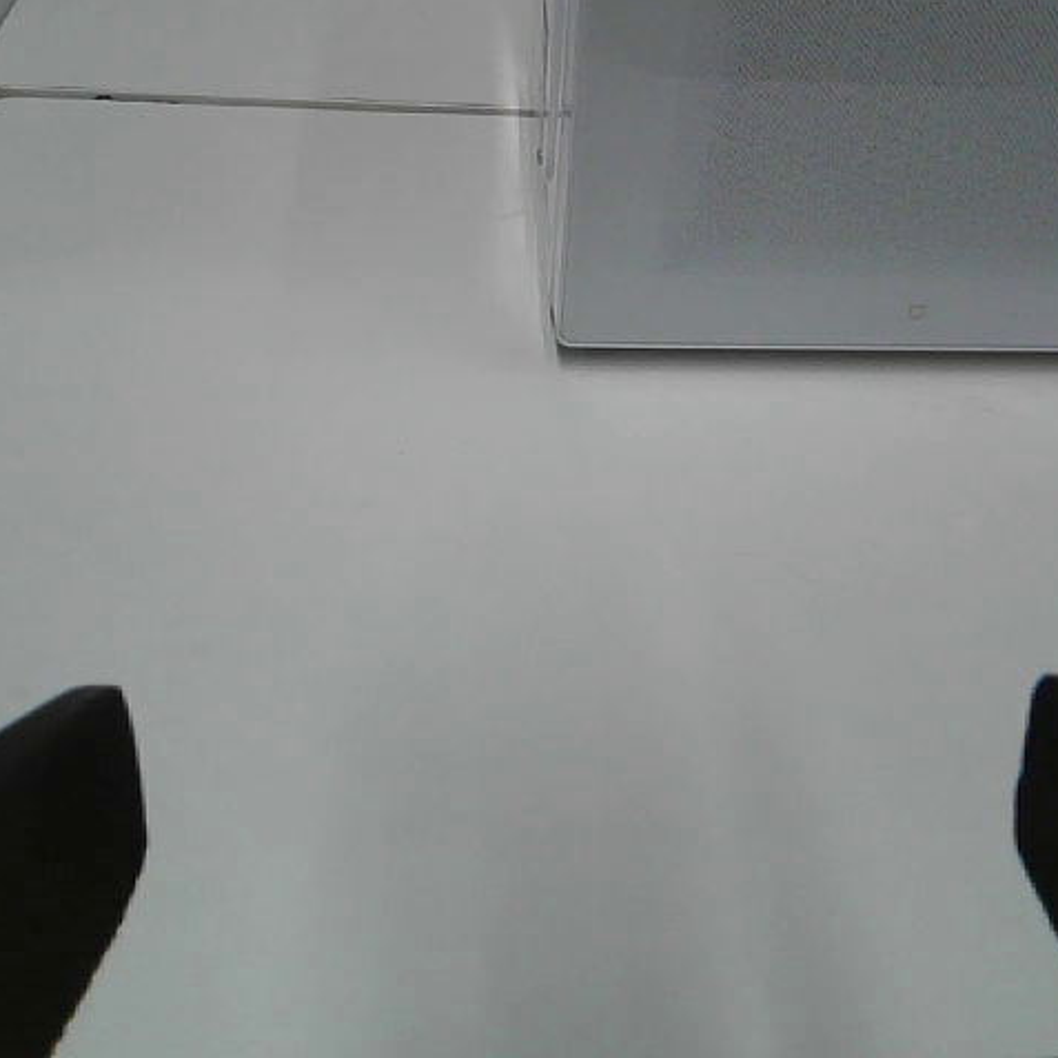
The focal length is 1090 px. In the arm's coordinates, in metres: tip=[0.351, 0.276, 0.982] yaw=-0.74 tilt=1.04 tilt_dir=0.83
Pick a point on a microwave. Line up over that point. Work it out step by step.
Microwave: pixel (926, 174)
Where the gripper would land: below the picture
Error right in the picture ≈ 0.146 m
Error up in the picture ≈ 0.337 m
Picture right, in the arm's axes = (cos(yaw), sin(yaw)) = (cos(-0.74), sin(-0.74)) = (0.738, -0.674)
Picture up, in the arm's axes = (-sin(yaw), cos(yaw)) = (0.674, 0.738)
Move = error right × picture right + error up × picture up = 0.146 × (0.738, -0.674) + 0.337 × (0.674, 0.738) = (0.335, 0.150) m
Goal = tip + move = (0.351, 0.276) + (0.335, 0.150) = (0.686, 0.426) m
Distance to move = √(0.335² + 0.150²) = 0.367 m
Lined up before moving (within 0.02 m)? 0.367 ≥ 0.02, so no
